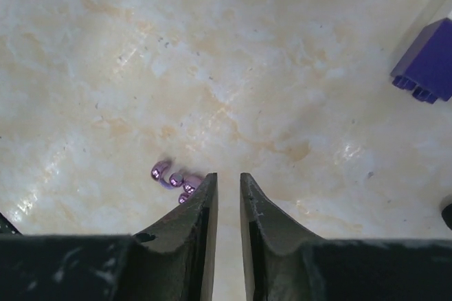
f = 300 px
The separation between the fingertips and the block located at (446, 53) measures 14.9 cm.
